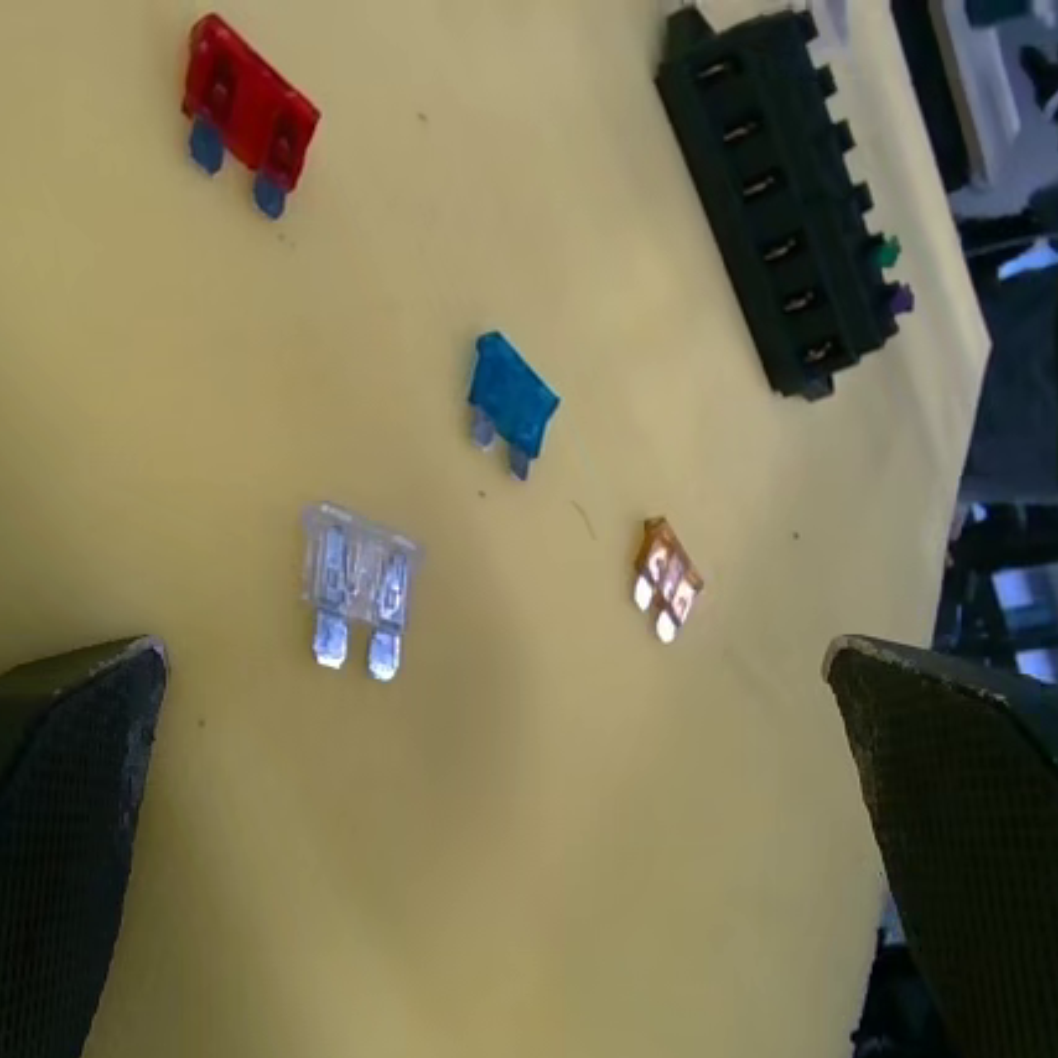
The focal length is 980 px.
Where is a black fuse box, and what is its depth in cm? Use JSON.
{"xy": [744, 92], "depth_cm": 24.0}
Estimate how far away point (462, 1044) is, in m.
0.121
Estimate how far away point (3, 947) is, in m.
0.064
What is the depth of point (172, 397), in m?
0.108
